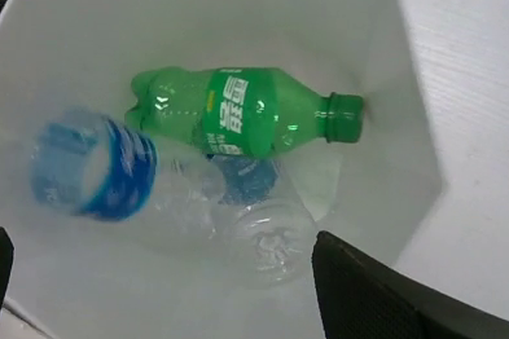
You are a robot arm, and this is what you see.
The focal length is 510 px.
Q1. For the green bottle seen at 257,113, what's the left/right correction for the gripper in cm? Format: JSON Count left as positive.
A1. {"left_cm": -5.1}

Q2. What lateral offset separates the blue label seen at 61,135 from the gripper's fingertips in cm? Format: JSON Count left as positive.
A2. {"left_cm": 6.4}

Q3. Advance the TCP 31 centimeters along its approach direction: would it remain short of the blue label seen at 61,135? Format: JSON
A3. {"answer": false}

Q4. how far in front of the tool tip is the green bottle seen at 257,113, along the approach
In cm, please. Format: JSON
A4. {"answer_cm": 14.8}

